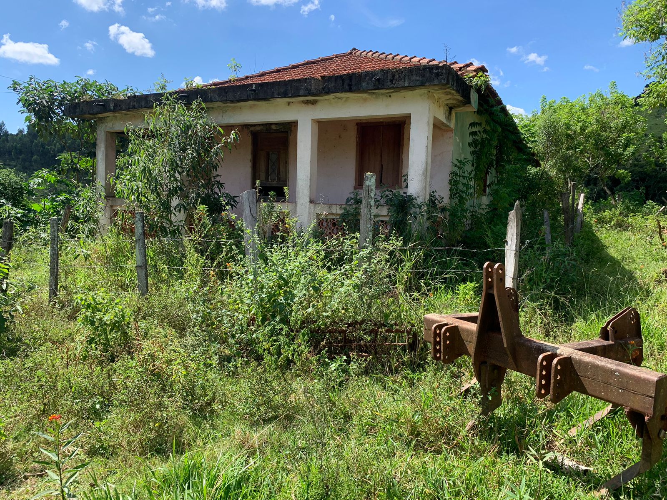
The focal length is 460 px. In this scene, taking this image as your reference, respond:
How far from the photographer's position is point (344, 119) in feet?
27.9

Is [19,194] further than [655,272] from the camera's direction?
Yes

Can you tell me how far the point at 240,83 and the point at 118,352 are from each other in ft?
20.1

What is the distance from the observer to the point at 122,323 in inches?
187

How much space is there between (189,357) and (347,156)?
6.15 meters

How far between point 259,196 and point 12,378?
18.3 ft

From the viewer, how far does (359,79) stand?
6.91 meters

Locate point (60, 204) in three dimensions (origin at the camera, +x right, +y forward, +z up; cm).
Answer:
(-674, 1139, 113)

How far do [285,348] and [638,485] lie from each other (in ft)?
8.77

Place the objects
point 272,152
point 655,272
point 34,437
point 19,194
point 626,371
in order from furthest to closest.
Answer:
1. point 19,194
2. point 272,152
3. point 655,272
4. point 34,437
5. point 626,371

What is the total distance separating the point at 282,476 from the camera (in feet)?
8.78

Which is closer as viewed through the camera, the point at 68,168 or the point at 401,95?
the point at 401,95

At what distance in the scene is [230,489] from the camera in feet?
8.17

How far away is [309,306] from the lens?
4.51m

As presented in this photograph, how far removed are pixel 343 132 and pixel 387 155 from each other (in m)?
1.03

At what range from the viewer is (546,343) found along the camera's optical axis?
92.5 inches

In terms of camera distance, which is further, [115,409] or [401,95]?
[401,95]

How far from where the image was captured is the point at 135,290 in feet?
19.8

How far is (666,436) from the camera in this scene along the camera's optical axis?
2.30 metres

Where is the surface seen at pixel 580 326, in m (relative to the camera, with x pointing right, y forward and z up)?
(2.47, 4.62, -0.77)

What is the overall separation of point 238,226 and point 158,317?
1.51 m

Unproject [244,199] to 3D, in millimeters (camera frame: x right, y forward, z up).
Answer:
(-1059, 5465, 595)

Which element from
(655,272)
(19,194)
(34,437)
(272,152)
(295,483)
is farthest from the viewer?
(19,194)
